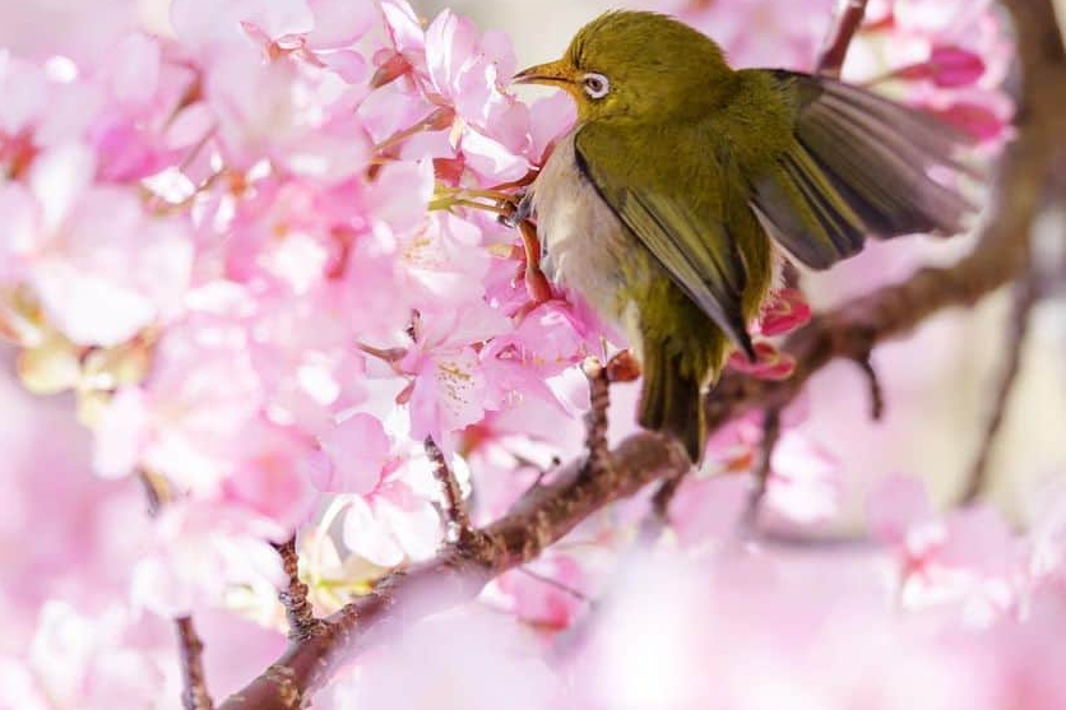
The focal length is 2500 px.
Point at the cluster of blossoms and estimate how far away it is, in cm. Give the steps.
Pixel: (270, 265)
Edges: (3, 54), (440, 441)
Span in pixels = sqrt((440 - 3)^2 + (441 - 54)^2) = 584 px
True span ≈ 12.2 cm
Depth = focal length * true span / span in pixels = 2500 * 12.2 / 584 = 52.2 cm
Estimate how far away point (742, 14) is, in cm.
80.3
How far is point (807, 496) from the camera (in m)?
0.747
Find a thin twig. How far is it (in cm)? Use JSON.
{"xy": [186, 645], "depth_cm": 53.2}
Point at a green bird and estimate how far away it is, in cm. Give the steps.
Pixel: (715, 193)
Edges: (537, 227), (960, 142)
Span in pixels = sqrt((960 - 537)^2 + (227 - 142)^2) = 431 px
True span ≈ 11.0 cm
Depth = focal length * true span / span in pixels = 2500 * 11.0 / 431 = 63.8 cm
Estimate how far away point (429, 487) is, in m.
0.597
